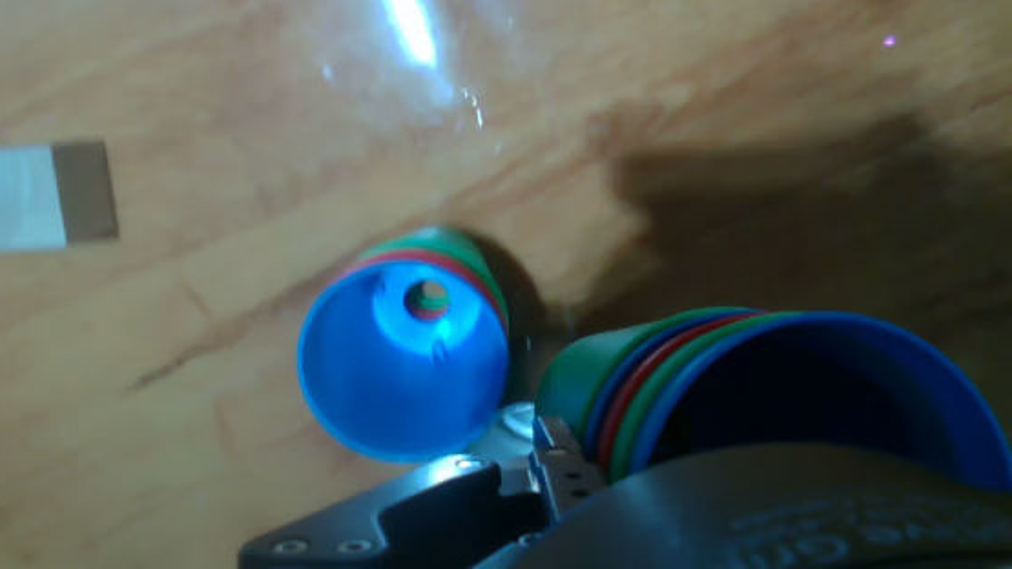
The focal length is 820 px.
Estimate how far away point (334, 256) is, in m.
0.433
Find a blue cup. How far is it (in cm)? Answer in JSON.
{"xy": [402, 369], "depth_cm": 37.2}
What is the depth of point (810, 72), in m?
0.399
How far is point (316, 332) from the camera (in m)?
0.314
